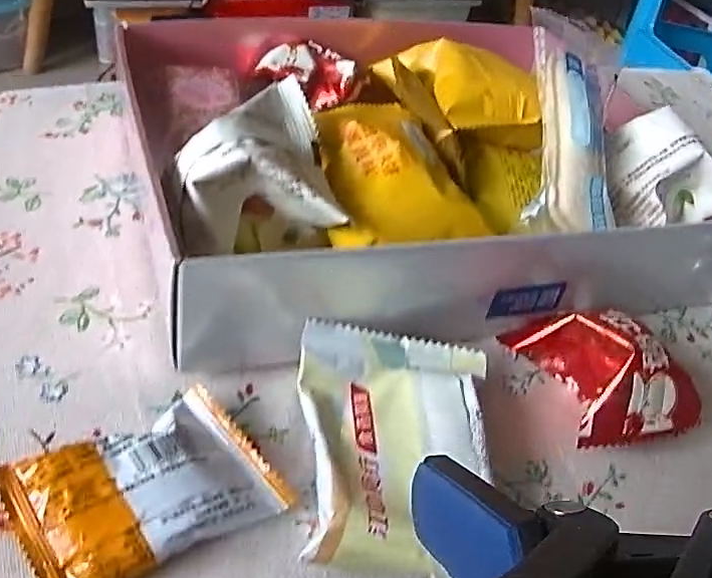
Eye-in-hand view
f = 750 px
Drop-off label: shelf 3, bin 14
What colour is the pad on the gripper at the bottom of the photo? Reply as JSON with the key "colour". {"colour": "blue"}
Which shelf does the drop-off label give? Shelf 3
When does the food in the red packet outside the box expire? I can't tell from the photo when it expires.
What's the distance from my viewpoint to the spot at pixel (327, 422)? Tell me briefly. Looks like 9in.
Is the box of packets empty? No, there are several packets inside it.
